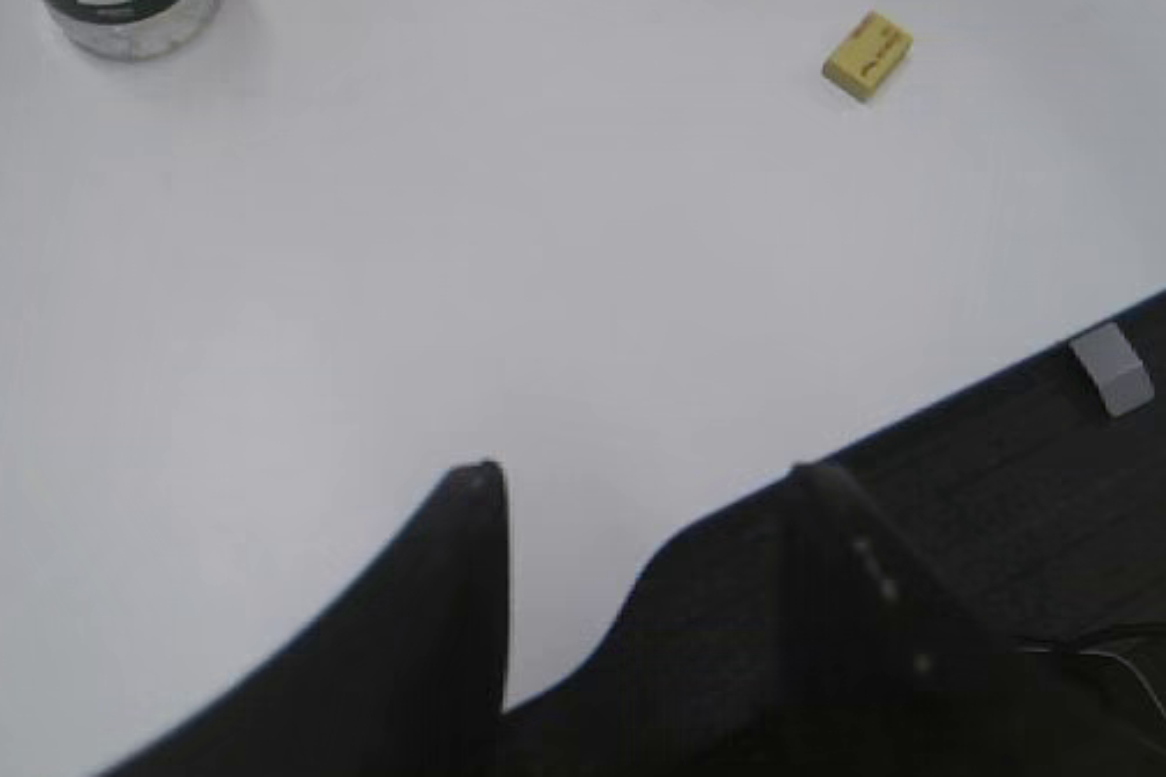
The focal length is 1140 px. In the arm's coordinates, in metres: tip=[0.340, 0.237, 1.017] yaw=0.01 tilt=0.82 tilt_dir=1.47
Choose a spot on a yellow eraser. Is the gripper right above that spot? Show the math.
Yellow eraser: at (872, 52)
Spot straight below the gripper: (533, 700)
Gap right in the picture ≈ 0.123 m
Gap up in the picture ≈ 0.237 m
Picture right, in the arm's axes = (cos(yaw), sin(yaw)) = (cos(0.01), sin(0.01)) = (1.000, 0.010)
Picture up, in the arm's axes = (-sin(yaw), cos(yaw)) = (-0.010, 1.000)
Move = gap right × picture right + gap up × picture up = 0.123 × (1.000, 0.010) + 0.237 × (-0.010, 1.000) = (0.121, 0.238) m
Goal = tip + move = (0.340, 0.237) + (0.121, 0.238) = (0.461, 0.475) m
Length of the move = √(0.121² + 0.238²) = 0.267 m
Lined up (within 0.02 m)? 0.267 ≥ 0.02, so no
